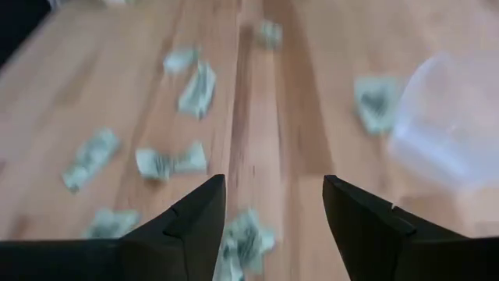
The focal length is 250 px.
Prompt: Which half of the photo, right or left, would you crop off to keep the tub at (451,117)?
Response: Left

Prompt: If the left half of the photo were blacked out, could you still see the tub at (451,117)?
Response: Yes

